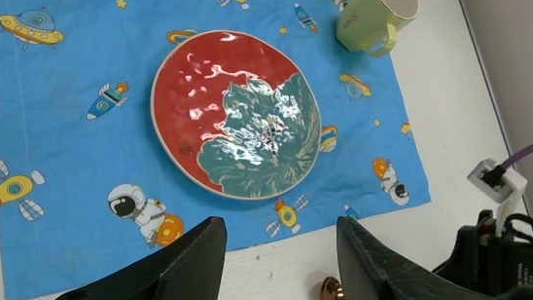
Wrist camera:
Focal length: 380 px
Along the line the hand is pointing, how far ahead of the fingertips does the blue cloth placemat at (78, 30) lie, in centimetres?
30.3 cm in the pointing direction.
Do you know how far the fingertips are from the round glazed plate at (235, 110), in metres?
0.342 m.
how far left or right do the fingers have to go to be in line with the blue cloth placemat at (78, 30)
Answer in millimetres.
Looks like 226 mm to the left.
